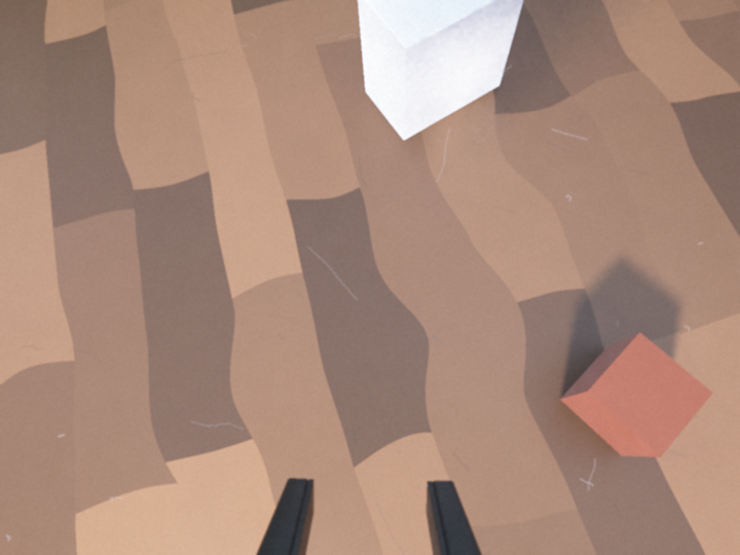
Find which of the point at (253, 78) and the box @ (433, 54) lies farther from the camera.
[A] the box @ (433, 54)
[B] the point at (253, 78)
[B] the point at (253, 78)

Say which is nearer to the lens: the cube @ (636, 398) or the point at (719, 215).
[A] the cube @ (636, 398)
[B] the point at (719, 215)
[A] the cube @ (636, 398)

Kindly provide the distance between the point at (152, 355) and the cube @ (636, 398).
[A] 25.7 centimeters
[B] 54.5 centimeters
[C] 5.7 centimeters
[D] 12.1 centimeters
[A] 25.7 centimeters

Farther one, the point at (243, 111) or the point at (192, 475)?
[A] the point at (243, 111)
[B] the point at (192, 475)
[A] the point at (243, 111)

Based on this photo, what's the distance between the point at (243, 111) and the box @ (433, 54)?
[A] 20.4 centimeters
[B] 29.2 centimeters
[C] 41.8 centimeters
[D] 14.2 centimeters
[D] 14.2 centimeters

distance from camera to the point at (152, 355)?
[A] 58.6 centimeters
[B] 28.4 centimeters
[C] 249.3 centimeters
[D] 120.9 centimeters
[B] 28.4 centimeters

